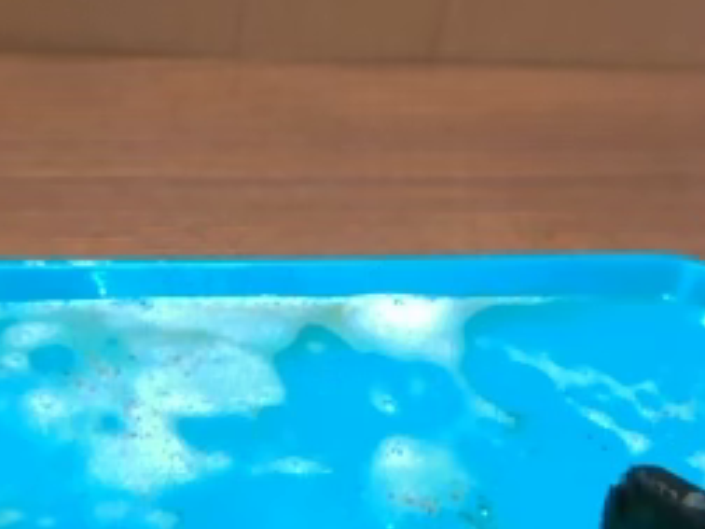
[request] What's the extra depth of the spot at (650, 326) beyond the spot at (625, 449) (centimeters)? Return JSON.
[reply] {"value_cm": 7.0}
[request] Quick check: how far is the spot at (96, 373) from the spot at (74, 426) (centimeters)? Return JSON.
[reply] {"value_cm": 2.9}
[request] Given the spot at (675, 384) and the spot at (74, 426), return the one farther from the camera. Return JSON.
[reply] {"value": "spot at (675, 384)"}
[request] how far is it the spot at (675, 384) to the spot at (703, 256)
(Unit: centimeters) Return JSON.
[reply] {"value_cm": 12.1}
[request] Estimate depth: the spot at (370, 432). (Unit: centimeters) Return JSON.
[reply] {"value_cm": 34.5}
[request] Estimate the real-world distance between the spot at (370, 432) and the spot at (650, 326). (Unit: centimeters) Return JSON.
[reply] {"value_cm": 15.8}
[request] Give me the depth of the spot at (96, 373). (Unit: centimeters) Return JSON.
[reply] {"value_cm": 33.9}
